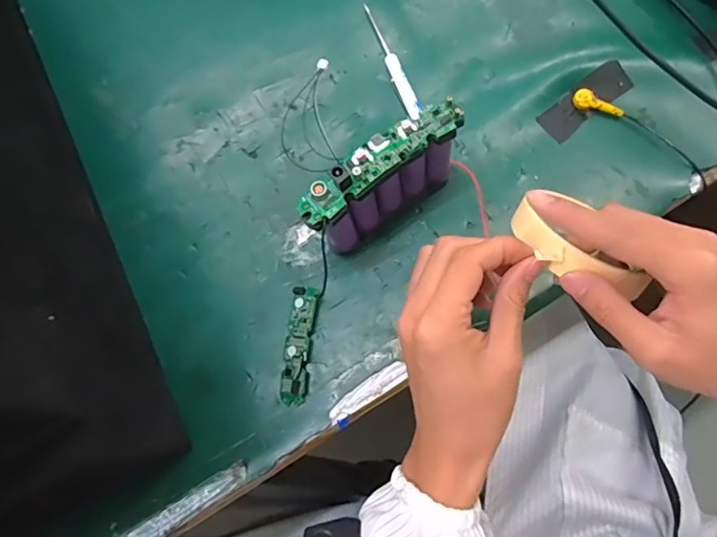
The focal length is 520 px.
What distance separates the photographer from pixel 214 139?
430 millimetres

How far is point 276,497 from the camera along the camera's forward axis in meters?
0.56

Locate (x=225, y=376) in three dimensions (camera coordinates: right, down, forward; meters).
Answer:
(-0.089, 0.074, 0.379)

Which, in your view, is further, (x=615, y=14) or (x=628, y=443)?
(x=628, y=443)

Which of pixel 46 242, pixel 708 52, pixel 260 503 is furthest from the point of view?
pixel 260 503

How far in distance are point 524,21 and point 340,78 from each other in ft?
0.55

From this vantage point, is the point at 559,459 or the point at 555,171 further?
the point at 559,459

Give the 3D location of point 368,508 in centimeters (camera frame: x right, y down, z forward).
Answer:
(0.7, 13.3, 29.7)

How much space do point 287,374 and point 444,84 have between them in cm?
25.7

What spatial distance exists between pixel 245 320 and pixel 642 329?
26.4 centimetres

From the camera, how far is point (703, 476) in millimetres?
856

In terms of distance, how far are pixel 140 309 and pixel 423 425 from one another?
0.744 feet

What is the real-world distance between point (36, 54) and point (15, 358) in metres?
0.36

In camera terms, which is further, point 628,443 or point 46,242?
point 628,443

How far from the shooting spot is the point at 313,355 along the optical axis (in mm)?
373

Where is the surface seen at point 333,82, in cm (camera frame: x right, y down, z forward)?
(-1.9, -15.5, 43.3)

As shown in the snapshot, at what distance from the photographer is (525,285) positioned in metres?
0.27

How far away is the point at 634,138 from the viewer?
38.3 centimetres

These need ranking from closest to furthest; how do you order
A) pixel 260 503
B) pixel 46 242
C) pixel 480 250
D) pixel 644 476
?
pixel 480 250, pixel 46 242, pixel 644 476, pixel 260 503

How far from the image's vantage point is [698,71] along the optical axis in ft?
1.26

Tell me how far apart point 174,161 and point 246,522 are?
1.125ft

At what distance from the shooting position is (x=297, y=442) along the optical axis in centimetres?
35.7

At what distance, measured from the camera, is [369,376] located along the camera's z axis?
1.195ft
